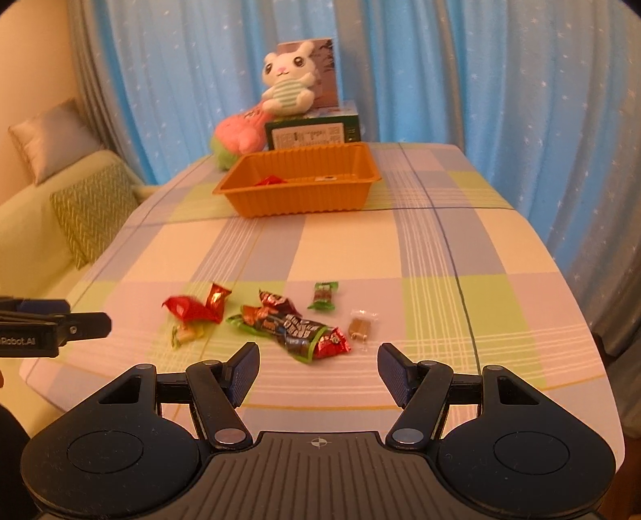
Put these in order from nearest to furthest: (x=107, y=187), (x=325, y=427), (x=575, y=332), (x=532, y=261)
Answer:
1. (x=325, y=427)
2. (x=575, y=332)
3. (x=532, y=261)
4. (x=107, y=187)

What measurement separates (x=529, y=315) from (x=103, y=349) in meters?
0.534

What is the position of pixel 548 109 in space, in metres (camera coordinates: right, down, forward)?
(0.633, -0.431, 0.588)

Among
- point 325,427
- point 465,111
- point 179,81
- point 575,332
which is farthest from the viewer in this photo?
point 179,81

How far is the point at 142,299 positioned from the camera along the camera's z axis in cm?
38.5

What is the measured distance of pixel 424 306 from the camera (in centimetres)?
32.6

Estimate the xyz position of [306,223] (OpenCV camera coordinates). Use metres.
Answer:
(-0.022, -0.058, 0.489)

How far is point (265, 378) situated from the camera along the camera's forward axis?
0.903 feet

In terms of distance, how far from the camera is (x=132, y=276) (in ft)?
1.423

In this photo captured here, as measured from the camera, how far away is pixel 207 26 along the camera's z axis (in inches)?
30.22

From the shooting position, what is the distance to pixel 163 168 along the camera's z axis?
1341mm

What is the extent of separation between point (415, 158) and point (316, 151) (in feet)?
0.818

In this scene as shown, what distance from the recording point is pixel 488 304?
1.030ft

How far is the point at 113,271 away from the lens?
0.450 meters

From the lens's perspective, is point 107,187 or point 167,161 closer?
point 107,187

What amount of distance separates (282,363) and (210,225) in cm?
33.1

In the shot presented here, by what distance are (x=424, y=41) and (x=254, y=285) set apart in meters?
0.810

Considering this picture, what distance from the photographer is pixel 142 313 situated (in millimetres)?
363

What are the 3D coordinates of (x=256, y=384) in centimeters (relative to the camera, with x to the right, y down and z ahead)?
(-6.2, 11.9, 27.1)

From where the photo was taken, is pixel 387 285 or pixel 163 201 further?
pixel 163 201

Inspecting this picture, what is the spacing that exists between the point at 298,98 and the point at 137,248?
444 millimetres

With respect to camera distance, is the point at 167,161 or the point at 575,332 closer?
the point at 575,332

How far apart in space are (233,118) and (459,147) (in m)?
0.623
